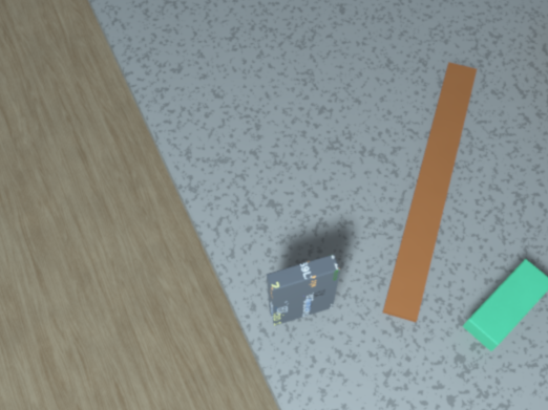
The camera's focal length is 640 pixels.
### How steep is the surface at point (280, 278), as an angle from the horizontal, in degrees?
0

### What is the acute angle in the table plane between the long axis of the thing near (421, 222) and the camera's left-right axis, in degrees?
72

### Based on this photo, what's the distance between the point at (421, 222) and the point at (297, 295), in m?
0.13

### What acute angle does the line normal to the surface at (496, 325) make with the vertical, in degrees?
0

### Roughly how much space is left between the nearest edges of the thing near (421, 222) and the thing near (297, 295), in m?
0.03

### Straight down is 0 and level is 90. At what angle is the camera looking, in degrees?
28

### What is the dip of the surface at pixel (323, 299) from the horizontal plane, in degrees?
90

